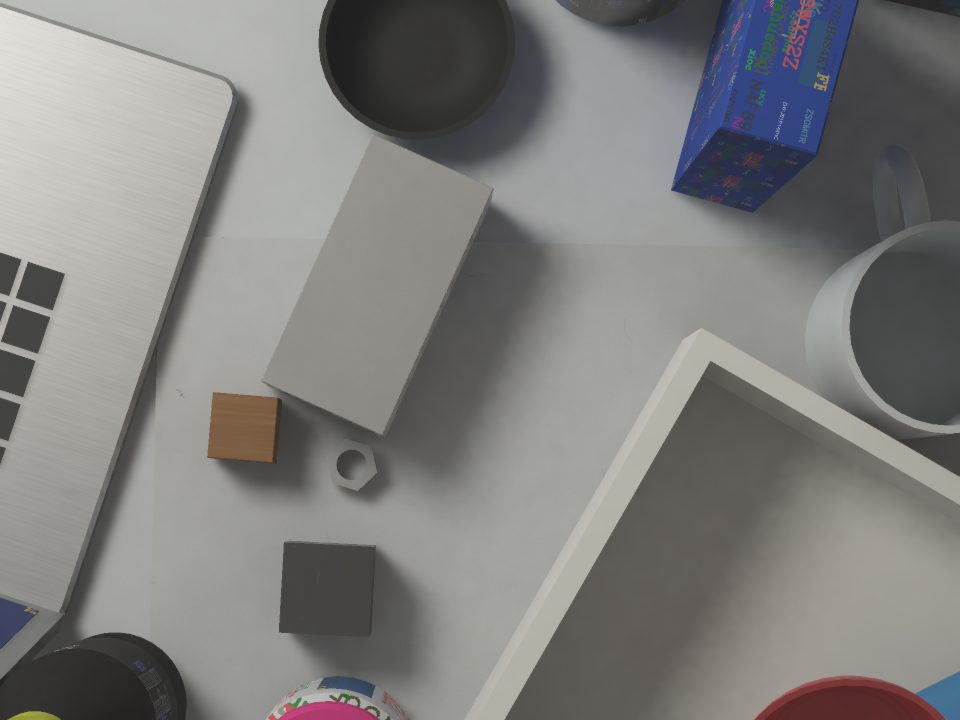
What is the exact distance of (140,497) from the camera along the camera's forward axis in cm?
107.5

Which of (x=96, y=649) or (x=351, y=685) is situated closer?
(x=96, y=649)

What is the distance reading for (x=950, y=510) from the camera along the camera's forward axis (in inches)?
41.09

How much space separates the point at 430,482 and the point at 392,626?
6.2 cm

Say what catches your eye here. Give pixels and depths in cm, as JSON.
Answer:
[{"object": "block", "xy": [378, 286], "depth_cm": 103.2}]

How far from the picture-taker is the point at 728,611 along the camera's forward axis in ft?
3.520

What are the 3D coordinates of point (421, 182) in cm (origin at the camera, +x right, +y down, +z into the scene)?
(-2.4, -7.1, 103.4)

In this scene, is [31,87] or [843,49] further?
[31,87]

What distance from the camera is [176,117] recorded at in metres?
1.072

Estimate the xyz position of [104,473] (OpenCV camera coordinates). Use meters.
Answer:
(-0.155, 0.047, 1.063)

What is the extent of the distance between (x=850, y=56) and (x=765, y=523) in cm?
20.1

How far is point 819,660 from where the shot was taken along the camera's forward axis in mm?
1072

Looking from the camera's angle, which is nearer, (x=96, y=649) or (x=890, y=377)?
(x=96, y=649)

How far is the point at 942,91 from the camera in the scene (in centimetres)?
109.0

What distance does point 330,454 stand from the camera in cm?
106.6

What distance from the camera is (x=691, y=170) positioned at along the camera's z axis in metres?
1.015

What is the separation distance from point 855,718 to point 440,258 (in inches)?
9.63

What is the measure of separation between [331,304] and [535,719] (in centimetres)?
19.4
